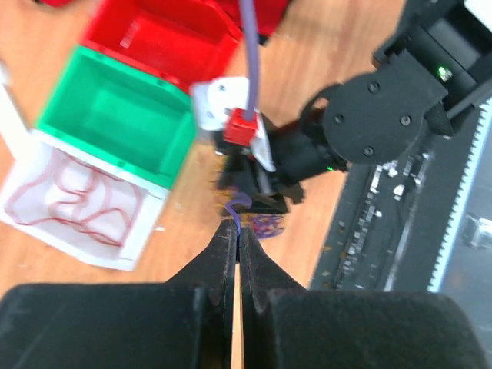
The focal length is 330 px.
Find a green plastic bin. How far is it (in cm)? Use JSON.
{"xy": [117, 113], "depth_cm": 49.2}
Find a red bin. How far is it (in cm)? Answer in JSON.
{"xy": [173, 38], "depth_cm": 49.8}
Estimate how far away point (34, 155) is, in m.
0.416
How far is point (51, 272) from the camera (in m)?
0.477
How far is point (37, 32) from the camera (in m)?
0.510
